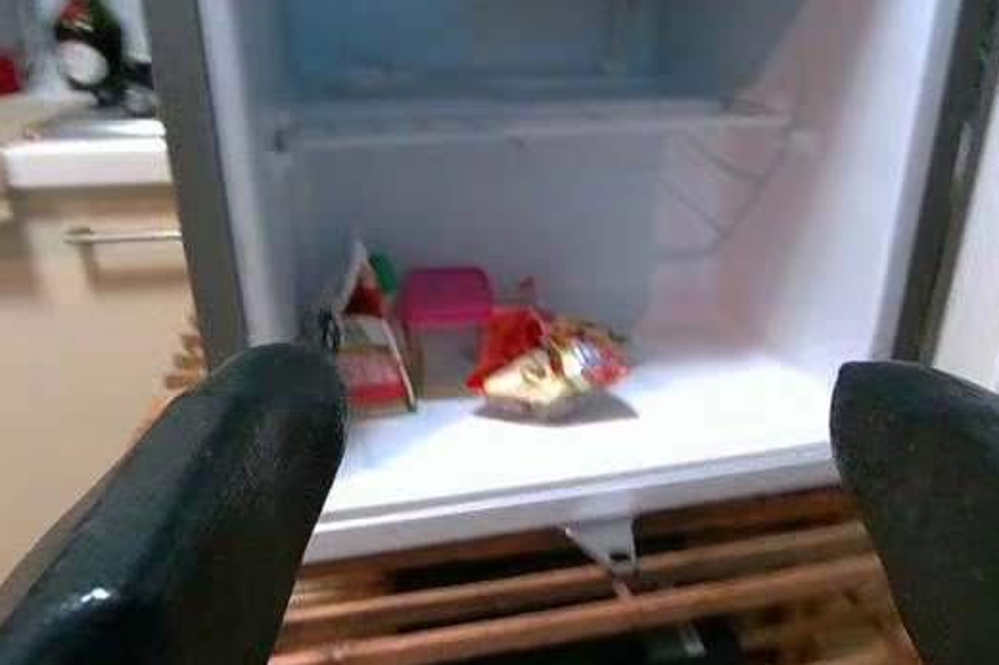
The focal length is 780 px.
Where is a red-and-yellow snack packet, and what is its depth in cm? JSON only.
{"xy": [551, 366], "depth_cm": 51.0}
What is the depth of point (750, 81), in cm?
57.3
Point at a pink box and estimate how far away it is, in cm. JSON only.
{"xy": [443, 299], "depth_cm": 52.2}
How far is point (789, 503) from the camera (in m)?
0.515
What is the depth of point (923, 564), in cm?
8.3
